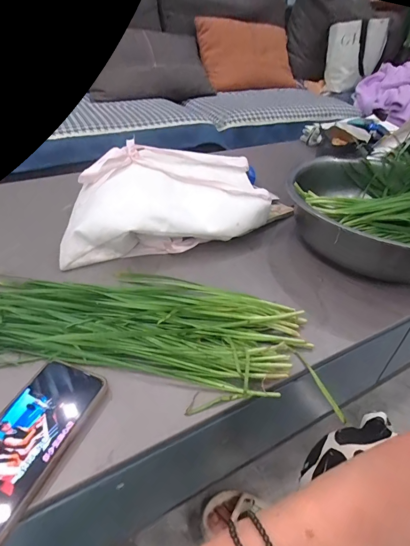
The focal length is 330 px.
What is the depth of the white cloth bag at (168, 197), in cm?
63.1
